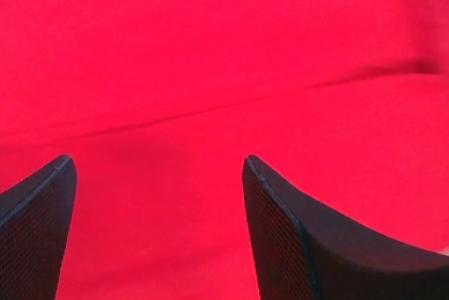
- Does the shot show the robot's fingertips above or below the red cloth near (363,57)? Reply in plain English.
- In the shot, the robot's fingertips are below the red cloth near (363,57).
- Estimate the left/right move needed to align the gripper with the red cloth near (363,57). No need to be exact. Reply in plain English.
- 13 cm to the right to line up with the red cloth near (363,57).
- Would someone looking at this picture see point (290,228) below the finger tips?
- Yes.
